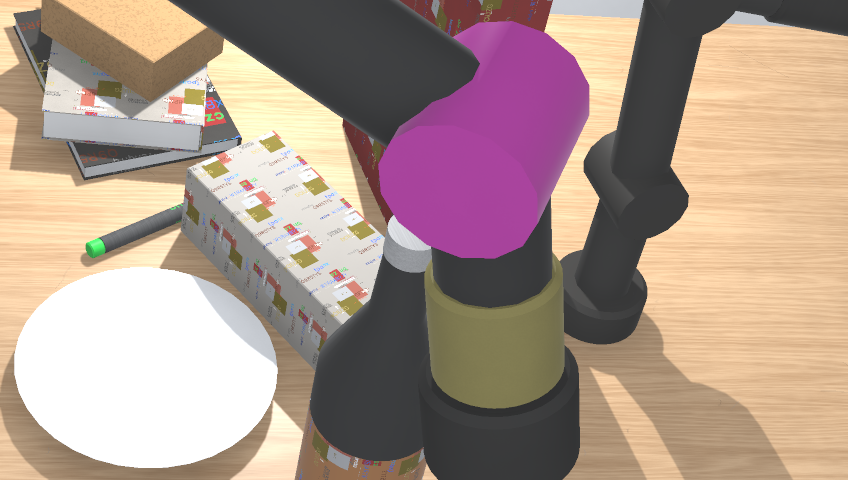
- depth of the bottle at (373, 378)
- 3.3 ft
- How far does the camera sit from the box at (282, 239)?
- 4.2 ft
- i need the depth for the plate at (145, 367)
- 4.1 ft
- I need the actual distance from the plate at (145, 367) to the box at (282, 239), not the on-screen one.
- 0.4 ft
- What's the distance to the marker at (134, 231) from the camera position?
- 4.4 ft
- Determine whether the point at (209, 35) is positioned at a distance of less than 9 ft from the camera.
- Yes
- Give the 3D distance separating the marker at (134, 231) and the bottle at (373, 378).
- 1.2 ft
- Compute the depth of the point at (554, 224) in camera coordinates.
- 4.7 ft
